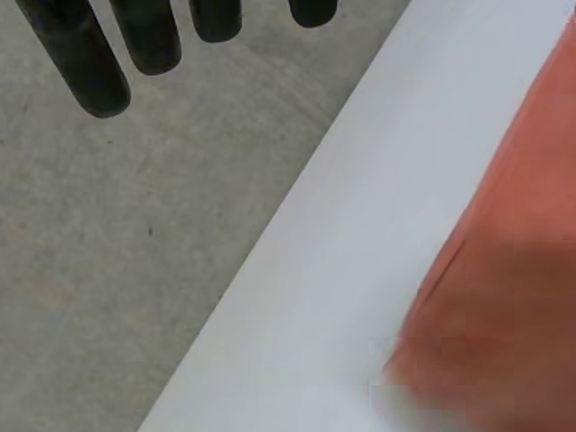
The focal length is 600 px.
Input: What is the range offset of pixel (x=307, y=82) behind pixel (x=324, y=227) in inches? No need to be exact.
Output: 7
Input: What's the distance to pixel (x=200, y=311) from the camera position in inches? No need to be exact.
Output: 25
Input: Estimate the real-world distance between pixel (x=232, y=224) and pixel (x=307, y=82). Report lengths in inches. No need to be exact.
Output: 7
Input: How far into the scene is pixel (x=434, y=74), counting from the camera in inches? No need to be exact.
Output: 19
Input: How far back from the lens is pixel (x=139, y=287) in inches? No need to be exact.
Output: 24
